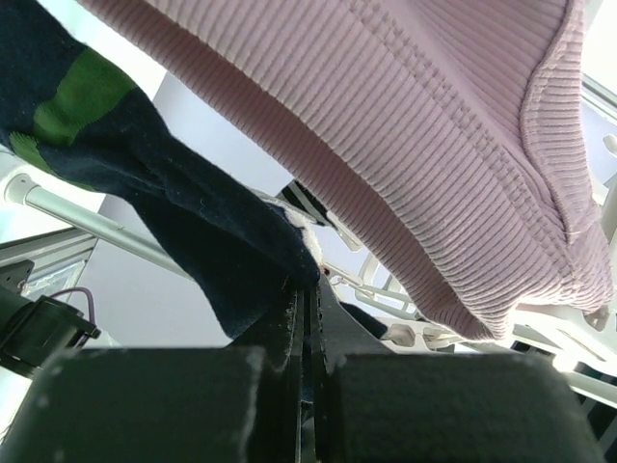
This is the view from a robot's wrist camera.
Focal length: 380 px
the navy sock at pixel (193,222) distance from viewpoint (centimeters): 13.9
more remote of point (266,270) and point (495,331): point (266,270)
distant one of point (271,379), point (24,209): point (24,209)
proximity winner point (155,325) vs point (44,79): point (44,79)
